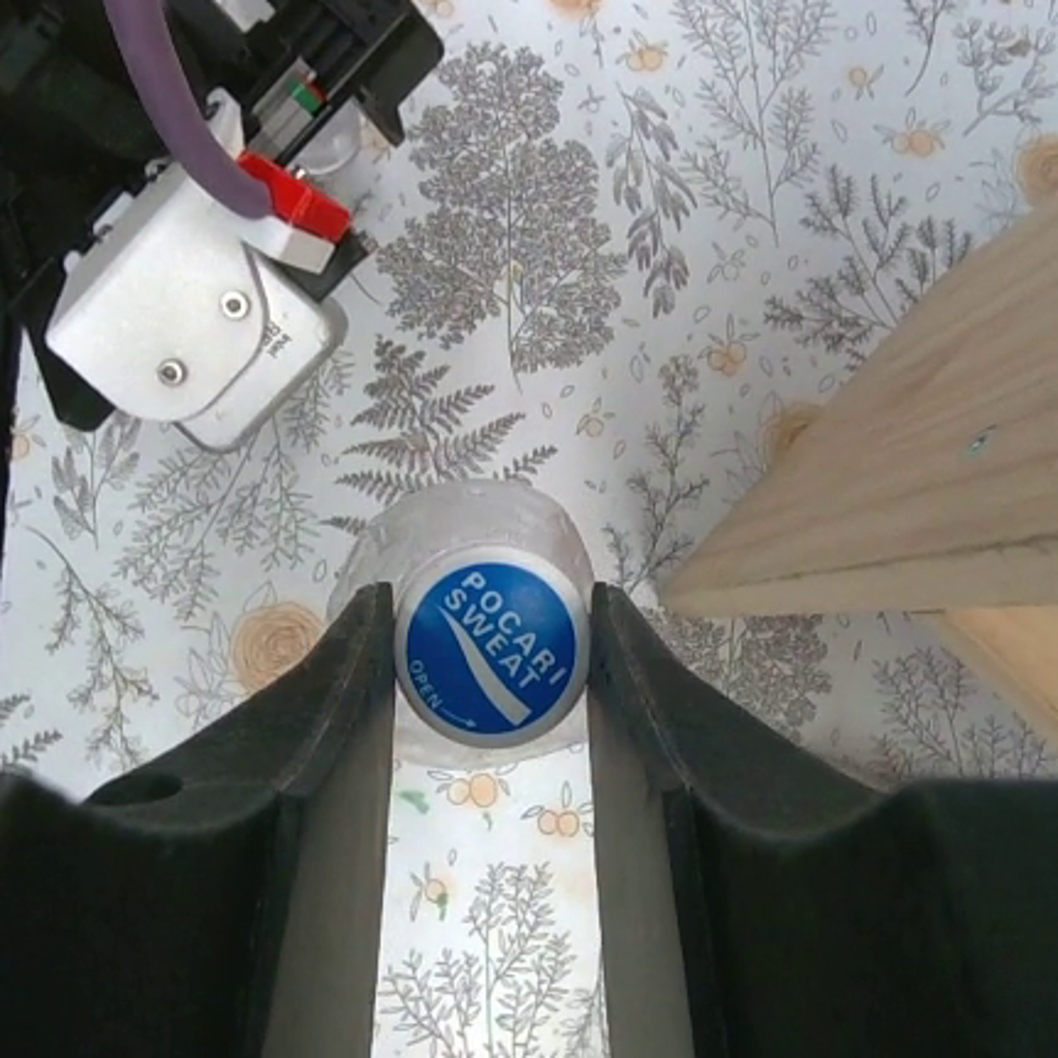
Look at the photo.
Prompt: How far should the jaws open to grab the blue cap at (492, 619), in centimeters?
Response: The blue cap at (492, 619) measures 2.7 centimeters across.

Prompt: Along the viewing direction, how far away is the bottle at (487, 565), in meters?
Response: Seen from the camera, the bottle at (487, 565) lies at a depth of 0.140 meters.

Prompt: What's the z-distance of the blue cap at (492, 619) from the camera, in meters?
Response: The estimated depth of the blue cap at (492, 619) from the camera is 0.136 meters.

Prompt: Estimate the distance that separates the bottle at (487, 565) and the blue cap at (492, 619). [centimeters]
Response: The distance of the bottle at (487, 565) from the blue cap at (492, 619) is about 0.8 centimeters.

